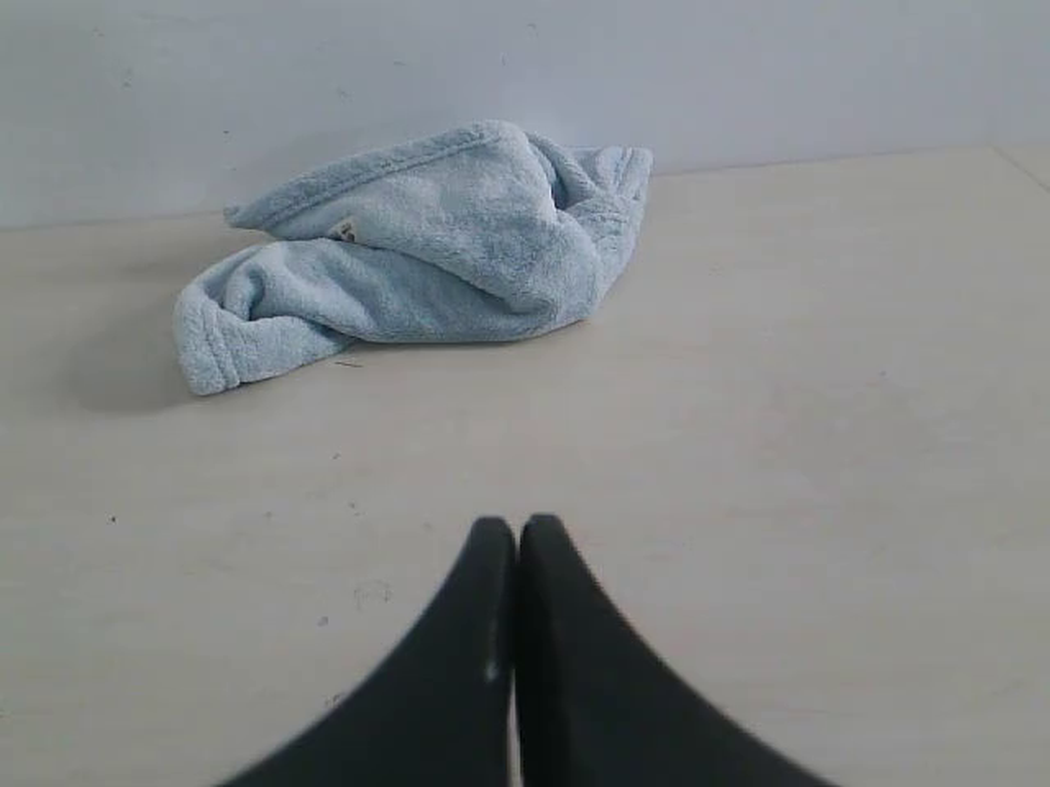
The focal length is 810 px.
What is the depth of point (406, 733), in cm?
6.5
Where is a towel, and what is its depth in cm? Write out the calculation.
Position in the image: (419, 250)
Edges: (188, 286), (645, 206)
Apparent size = sqrt((645 - 188)^2 + (286 - 206)^2) = 464 px
True size: about 29.4 cm
Depth = focal length * true size / apparent size = 810 * 29.4 / 464 = 51.3 cm
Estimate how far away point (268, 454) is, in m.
0.416
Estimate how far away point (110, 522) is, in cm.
38.6
